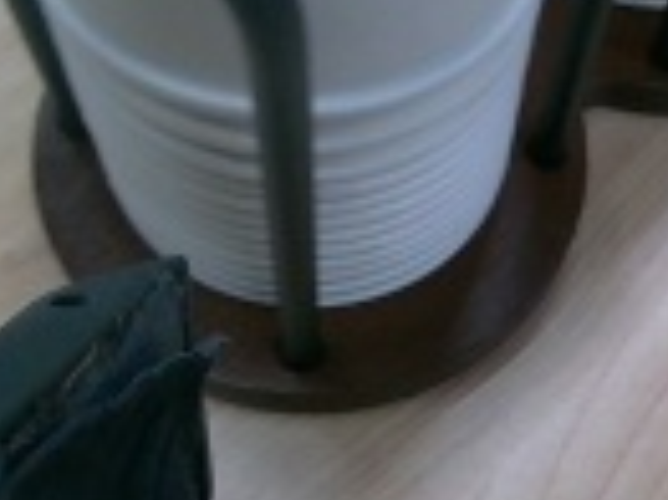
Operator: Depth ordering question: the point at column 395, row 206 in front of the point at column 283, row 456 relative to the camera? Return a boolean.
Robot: true
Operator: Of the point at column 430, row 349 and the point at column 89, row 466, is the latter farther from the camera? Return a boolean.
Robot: false
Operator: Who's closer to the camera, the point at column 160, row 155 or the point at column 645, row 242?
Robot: point at column 160, row 155
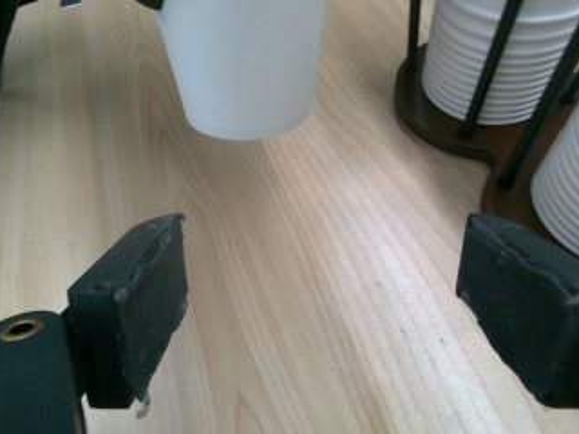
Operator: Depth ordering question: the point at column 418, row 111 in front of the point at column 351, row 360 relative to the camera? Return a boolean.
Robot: false
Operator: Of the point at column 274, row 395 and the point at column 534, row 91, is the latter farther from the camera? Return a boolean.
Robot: true
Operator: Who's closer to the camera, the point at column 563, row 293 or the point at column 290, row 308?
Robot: point at column 563, row 293
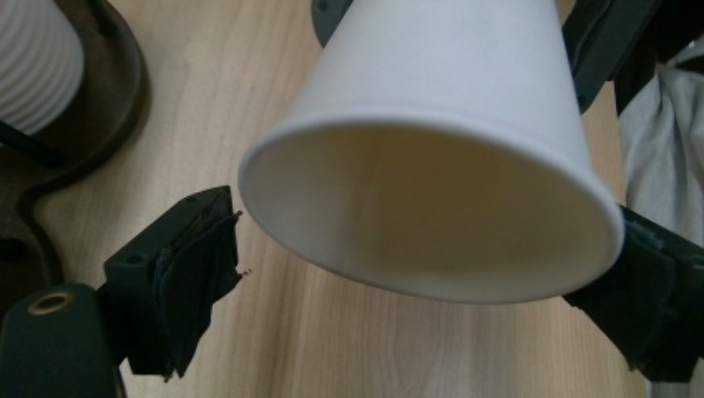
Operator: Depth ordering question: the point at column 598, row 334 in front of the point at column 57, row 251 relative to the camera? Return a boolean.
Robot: false
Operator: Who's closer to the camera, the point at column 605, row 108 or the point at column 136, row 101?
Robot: point at column 136, row 101
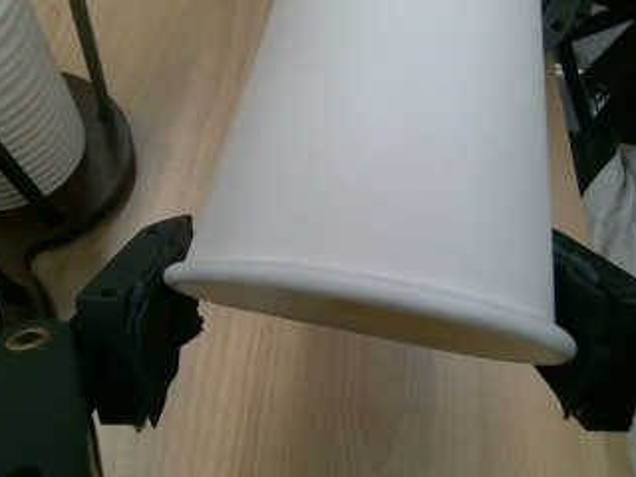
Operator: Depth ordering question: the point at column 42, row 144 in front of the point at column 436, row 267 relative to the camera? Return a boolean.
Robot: false
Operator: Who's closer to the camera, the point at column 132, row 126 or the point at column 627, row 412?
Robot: point at column 627, row 412
